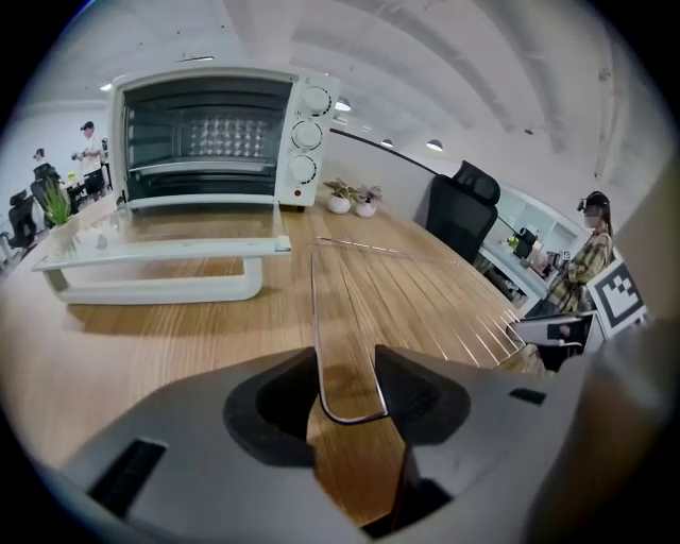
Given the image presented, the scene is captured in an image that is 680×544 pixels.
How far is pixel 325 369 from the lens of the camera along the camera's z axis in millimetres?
106

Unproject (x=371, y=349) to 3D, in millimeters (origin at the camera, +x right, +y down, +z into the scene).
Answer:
(24, 69, 128)

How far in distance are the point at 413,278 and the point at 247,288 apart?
22.4 cm

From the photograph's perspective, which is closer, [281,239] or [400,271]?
[281,239]

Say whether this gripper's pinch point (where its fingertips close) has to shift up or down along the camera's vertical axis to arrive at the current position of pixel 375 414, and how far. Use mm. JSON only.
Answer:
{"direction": "down", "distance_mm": 46}

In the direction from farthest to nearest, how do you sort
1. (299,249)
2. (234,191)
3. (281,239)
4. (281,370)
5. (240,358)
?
(234,191) > (299,249) > (281,239) > (240,358) > (281,370)

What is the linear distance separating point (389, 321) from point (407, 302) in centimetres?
4.6

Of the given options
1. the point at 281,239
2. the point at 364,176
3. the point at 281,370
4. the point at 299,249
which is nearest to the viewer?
the point at 281,370

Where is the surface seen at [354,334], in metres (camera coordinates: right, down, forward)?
(0.010, 0.058, 0.136)

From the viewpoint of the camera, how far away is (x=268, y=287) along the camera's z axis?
0.494ft

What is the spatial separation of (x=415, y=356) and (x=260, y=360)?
7.8cm

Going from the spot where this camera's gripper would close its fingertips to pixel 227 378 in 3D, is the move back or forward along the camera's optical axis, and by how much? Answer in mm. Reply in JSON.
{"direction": "back", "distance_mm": 63}

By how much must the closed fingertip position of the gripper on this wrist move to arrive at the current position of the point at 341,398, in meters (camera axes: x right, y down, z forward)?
(-0.009, 0.035, -0.019)

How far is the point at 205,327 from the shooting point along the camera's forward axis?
98mm

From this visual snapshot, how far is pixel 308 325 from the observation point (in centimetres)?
13.1

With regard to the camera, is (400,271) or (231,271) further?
(400,271)

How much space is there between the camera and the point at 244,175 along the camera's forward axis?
24.8 cm

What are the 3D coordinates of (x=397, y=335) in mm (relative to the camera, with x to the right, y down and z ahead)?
(54, 65, 146)

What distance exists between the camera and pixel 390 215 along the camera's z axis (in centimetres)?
54.9

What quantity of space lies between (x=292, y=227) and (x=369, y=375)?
245 millimetres

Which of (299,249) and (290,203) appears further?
(290,203)

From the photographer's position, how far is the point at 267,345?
107 millimetres

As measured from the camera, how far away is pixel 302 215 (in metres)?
0.323

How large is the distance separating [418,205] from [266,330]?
0.971m

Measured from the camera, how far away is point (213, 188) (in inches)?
9.21

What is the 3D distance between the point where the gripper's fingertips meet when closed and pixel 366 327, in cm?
3.7
